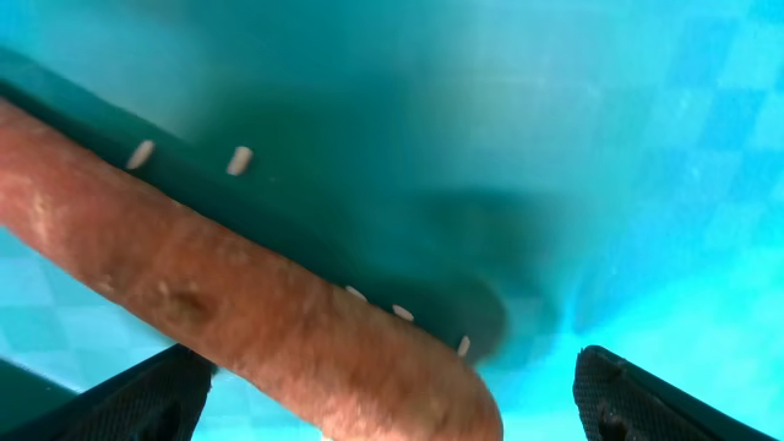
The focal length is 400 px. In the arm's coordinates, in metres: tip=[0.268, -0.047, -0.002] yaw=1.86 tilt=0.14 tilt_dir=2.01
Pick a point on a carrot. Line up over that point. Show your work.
Carrot: at (344, 361)
Spot straight below the gripper: (389, 362)
Gap right in the picture ≈ -0.010 m
Gap up in the picture ≈ 0.012 m
Picture right, in the arm's axes = (cos(yaw), sin(yaw)) = (cos(1.86), sin(1.86)) = (-0.285, 0.958)
Picture up, in the arm's axes = (-sin(yaw), cos(yaw)) = (-0.958, -0.285)
Move = gap right · picture right + gap up · picture up = -0.010 · (-0.285, 0.958) + 0.012 · (-0.958, -0.285) = (-0.009, -0.013) m
Target = tip + move = (0.268, -0.047) + (-0.009, -0.013) = (0.259, -0.060) m
Length of the move = √((-0.009)² + (-0.013)²) = 0.016 m
Already lined up (within 0.02 m)? 0.016 < 0.02, so yes
